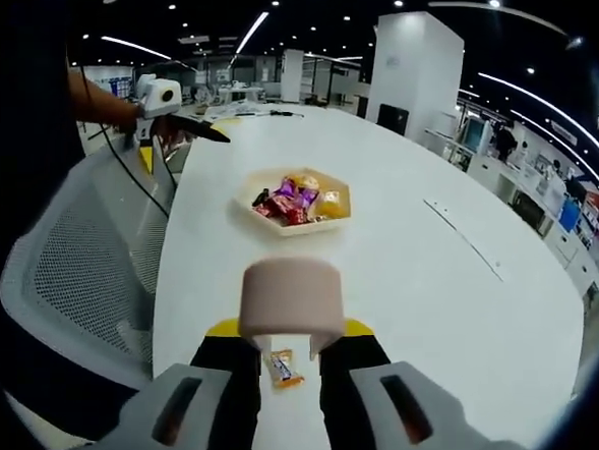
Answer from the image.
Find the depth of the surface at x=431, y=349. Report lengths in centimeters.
19.0 cm.

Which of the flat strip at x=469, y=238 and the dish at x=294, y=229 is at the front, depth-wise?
The dish.

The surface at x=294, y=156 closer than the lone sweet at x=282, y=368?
No.

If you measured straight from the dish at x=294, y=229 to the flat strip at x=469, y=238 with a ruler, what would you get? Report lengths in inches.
16.0 in.

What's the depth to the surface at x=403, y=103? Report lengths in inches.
95.2 in.

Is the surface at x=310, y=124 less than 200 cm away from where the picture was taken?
Yes.

